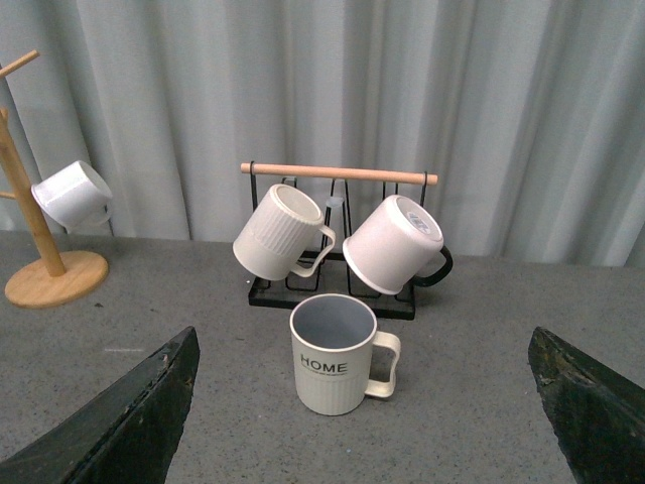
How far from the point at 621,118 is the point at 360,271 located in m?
0.439

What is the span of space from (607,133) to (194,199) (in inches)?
25.24

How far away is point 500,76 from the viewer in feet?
1.822

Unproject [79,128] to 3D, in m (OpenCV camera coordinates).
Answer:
(-0.385, -0.187, 0.628)

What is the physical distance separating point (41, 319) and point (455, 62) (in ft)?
2.181

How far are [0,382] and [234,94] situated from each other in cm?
45.0

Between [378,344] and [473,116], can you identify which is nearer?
[378,344]

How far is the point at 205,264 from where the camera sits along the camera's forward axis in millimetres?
640

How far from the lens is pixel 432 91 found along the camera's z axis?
22.18 inches

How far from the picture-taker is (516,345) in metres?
0.495

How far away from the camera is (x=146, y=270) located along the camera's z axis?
0.624m

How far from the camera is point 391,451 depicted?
0.374 meters

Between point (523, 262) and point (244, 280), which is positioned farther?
point (523, 262)

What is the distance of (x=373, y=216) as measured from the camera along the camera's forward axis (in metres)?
0.476

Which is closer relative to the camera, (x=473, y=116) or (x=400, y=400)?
(x=400, y=400)

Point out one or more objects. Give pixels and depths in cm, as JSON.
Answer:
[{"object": "cup", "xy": [333, 366], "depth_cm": 36.3}]

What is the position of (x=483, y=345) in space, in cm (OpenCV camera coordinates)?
(19.8, 12.2, 49.4)

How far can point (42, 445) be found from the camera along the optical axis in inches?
2.44
